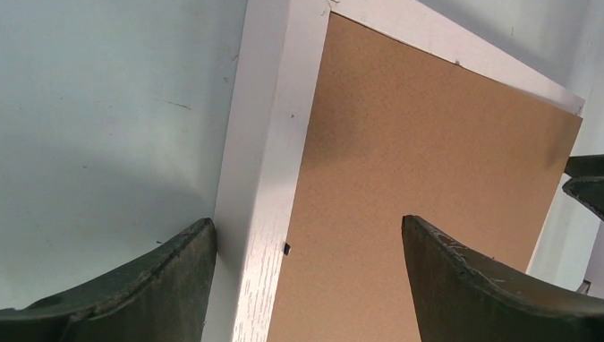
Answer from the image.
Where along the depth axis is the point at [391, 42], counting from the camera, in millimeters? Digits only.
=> 165
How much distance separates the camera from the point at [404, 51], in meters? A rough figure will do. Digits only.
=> 0.17
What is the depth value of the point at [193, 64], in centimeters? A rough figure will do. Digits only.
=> 13
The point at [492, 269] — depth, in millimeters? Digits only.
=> 88
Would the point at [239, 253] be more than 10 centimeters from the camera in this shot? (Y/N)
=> Y.
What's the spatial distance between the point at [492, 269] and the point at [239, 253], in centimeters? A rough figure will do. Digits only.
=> 9
